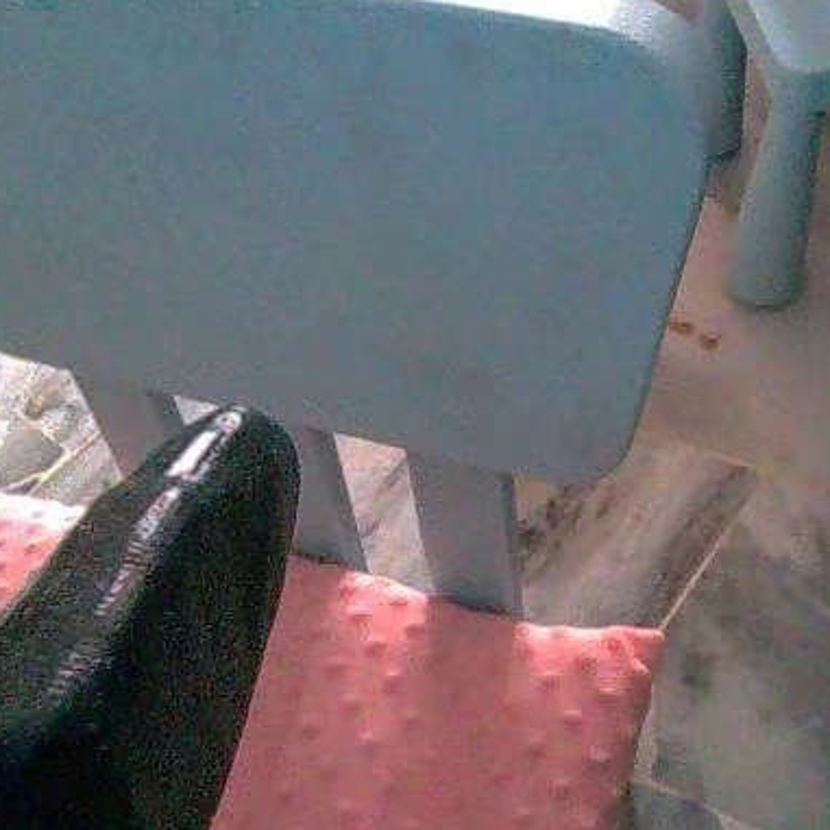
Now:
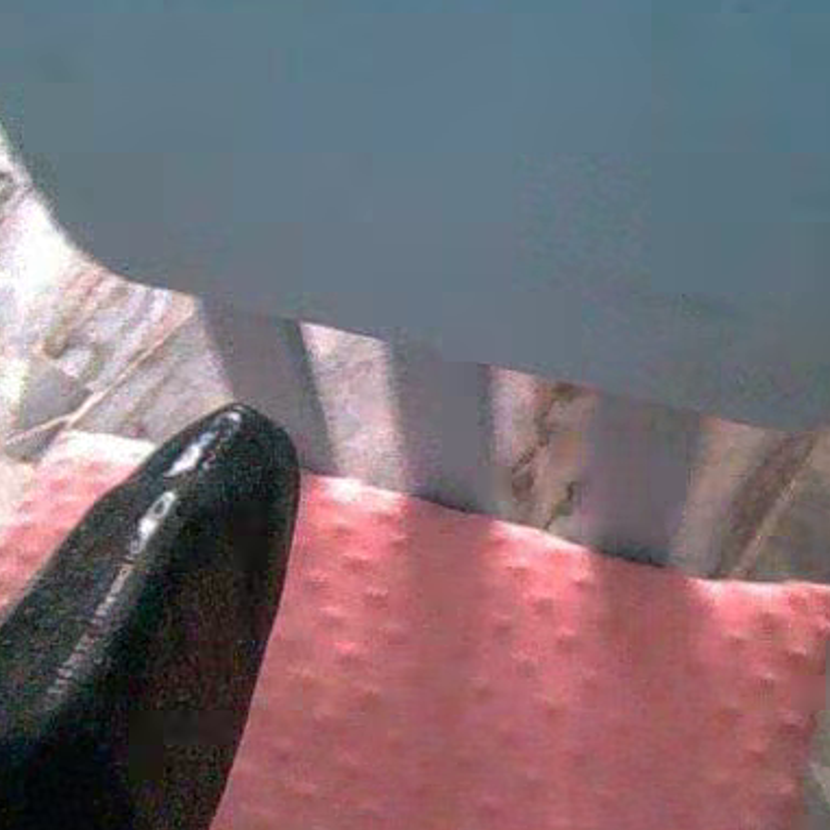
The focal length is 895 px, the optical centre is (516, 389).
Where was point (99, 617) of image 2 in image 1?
on the gripper
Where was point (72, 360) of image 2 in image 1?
[50, 420]
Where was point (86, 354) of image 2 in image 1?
[61, 414]
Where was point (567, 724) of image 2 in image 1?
[385, 759]
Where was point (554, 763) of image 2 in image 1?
[369, 796]
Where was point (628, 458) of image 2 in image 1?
[450, 513]
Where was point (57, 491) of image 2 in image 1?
out of view
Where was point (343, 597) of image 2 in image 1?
hidden
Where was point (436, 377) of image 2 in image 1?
hidden
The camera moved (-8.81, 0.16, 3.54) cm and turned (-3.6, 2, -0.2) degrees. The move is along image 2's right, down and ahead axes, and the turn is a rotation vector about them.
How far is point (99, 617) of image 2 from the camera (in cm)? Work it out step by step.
Match in image 1: it moves with the camera, so can't triangulate
Depth by eye ≈ 6.3 cm
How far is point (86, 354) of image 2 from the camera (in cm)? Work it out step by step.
Match in image 1: (61, 414)
Lens distortion: small
Corrected for the turn = (61, 414) rotated by (3.6, -2, 0.2) degrees = (21, 356)
Disparity in x = 21 − 86 = -65 px
Pixels from centre = 21 − 516 = -495 px
Depth = (focal length × move right − pixels from centre × move ahead) ÷ disparity = (895 × (-8.81) − (-495) × 3.54) ÷ (-65) = (-7884.95 − (-1752.3)) ÷ (-65) = -6132.65 ÷ (-65) = 94.3 cm
